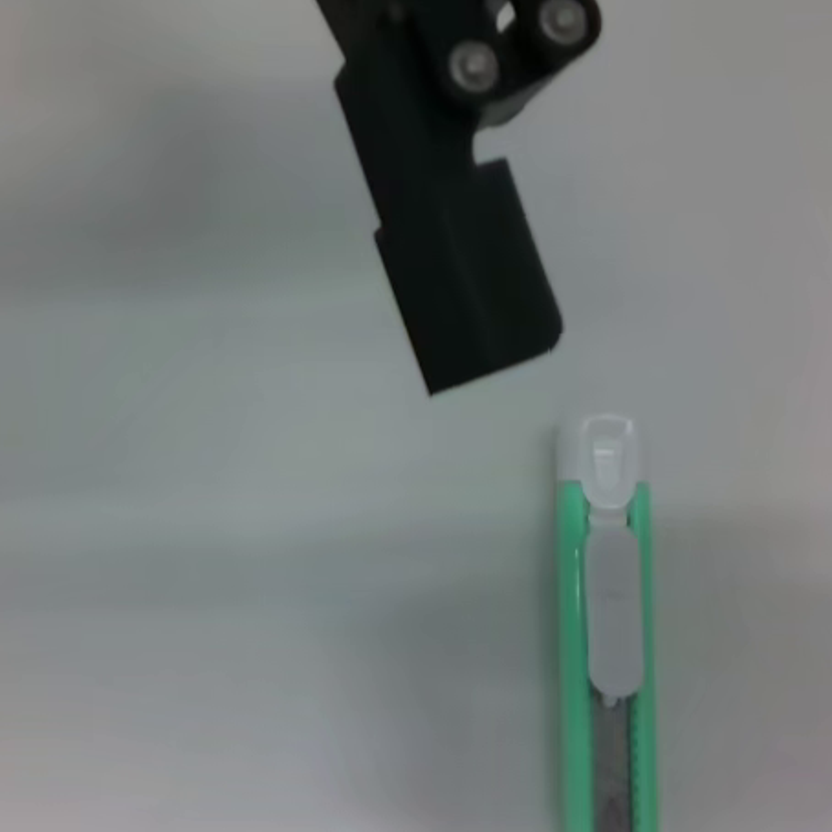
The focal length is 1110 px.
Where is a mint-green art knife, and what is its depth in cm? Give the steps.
Pixel: (602, 512)
Opposite edges: (561, 639), (652, 637)
Size in pixels = √((652 − 561)² + (639 − 637)²) = 91 px
Real size ≈ 1.6 cm
Depth = focal length × real size / size in pixels = 1110 × 1.6 / 91 = 19.5 cm
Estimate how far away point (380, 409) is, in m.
0.207
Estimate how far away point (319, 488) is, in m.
0.203
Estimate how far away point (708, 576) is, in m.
0.201
